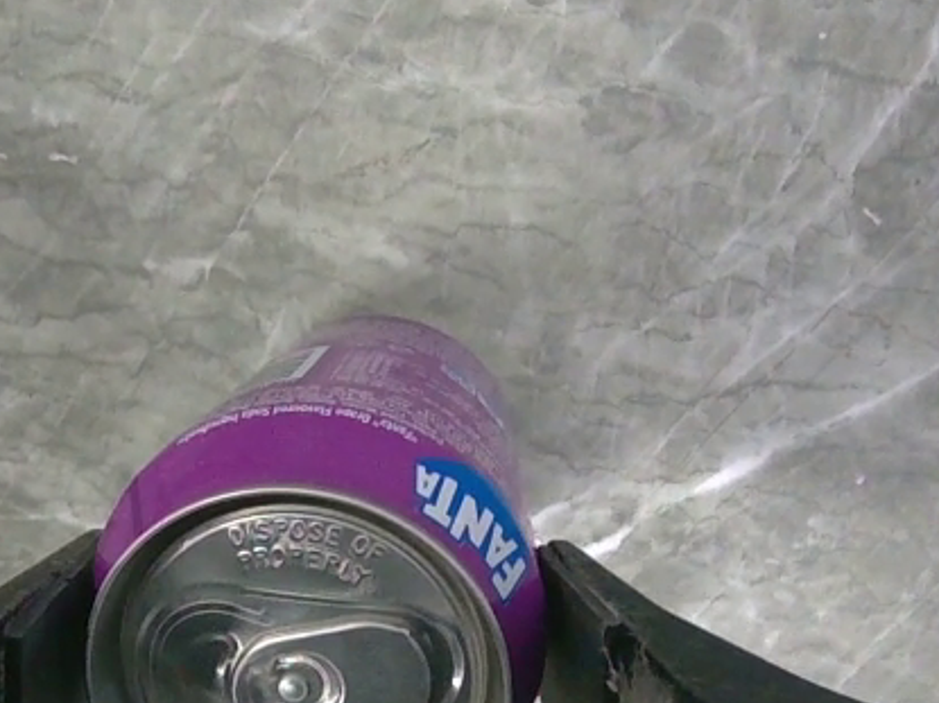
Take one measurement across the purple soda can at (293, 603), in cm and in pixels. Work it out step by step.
Physical size ~ 6.0 cm
Endpoints: (88, 645), (534, 555)
Apparent size = sqrt((534 - 88)**2 + (645 - 555)**2) = 455 px
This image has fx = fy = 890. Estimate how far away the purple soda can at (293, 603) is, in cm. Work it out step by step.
Distance from the camera = focal length * physical size / apparent size = 890 * 6.0 / 455 = 11.7 cm
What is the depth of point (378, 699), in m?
0.111
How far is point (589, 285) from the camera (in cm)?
20.5
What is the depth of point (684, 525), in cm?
21.7
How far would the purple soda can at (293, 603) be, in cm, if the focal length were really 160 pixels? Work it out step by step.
Distance from the camera = focal length * physical size / apparent size = 160 * 6.0 / 455 = 2.1 cm
